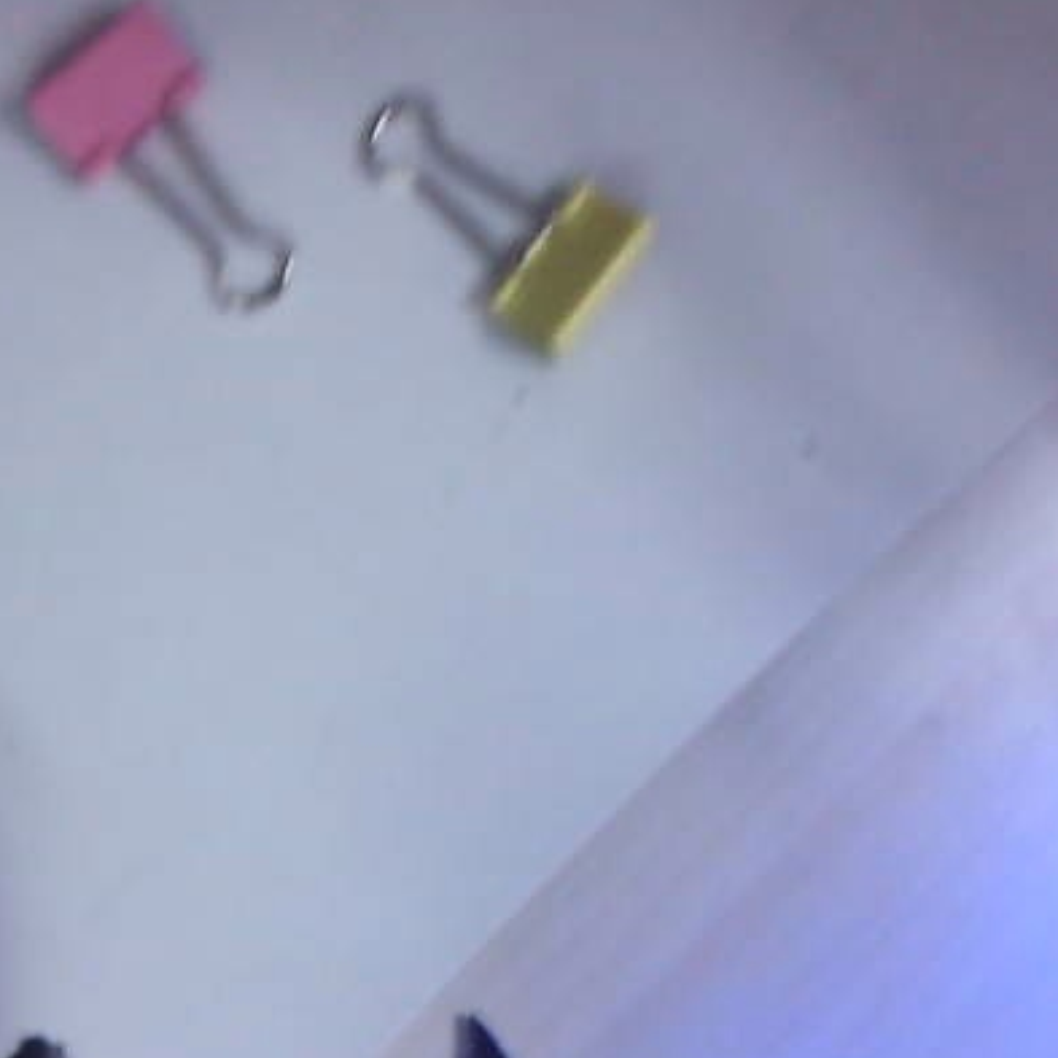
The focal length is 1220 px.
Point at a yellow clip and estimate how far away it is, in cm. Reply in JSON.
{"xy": [588, 243], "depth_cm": 20.3}
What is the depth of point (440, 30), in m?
0.203
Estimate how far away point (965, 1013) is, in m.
0.296
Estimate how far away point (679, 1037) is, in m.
0.293
